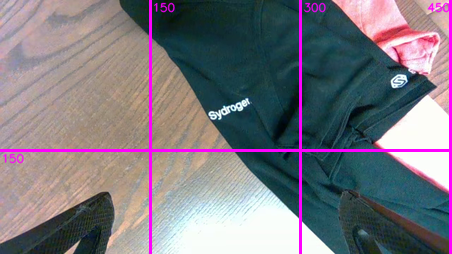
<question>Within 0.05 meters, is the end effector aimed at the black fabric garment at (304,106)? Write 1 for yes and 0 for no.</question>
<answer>0</answer>
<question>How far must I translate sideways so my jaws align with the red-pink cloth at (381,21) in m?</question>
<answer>0.206 meters to the right, roughly.</answer>
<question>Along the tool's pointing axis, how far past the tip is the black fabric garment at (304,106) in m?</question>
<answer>0.203 meters from the fingertips.</answer>
